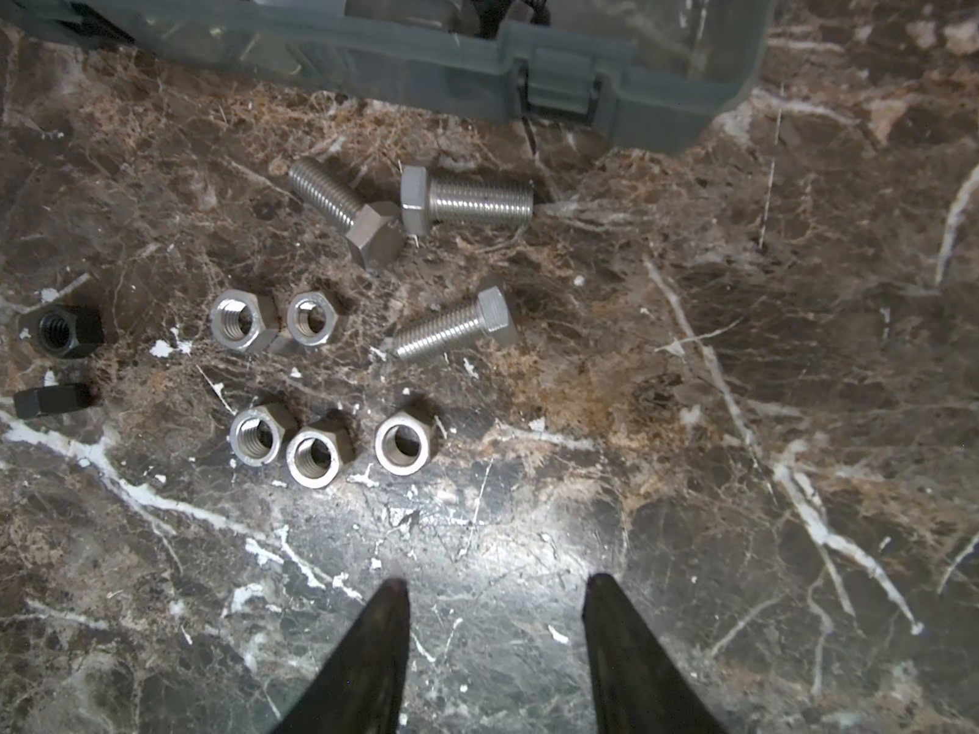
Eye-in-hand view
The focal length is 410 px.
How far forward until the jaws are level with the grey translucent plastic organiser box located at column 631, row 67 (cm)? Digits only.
7.8
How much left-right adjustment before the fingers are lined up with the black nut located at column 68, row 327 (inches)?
8.0 to the left
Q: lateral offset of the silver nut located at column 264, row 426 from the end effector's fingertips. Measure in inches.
4.2 to the left
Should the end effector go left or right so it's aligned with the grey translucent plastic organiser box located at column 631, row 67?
right
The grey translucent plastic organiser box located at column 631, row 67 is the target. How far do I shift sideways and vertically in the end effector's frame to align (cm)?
3.7 to the right, then 10.6 up
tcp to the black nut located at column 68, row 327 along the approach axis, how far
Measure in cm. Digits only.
11.6
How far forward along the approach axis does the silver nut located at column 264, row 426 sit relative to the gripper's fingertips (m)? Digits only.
0.093
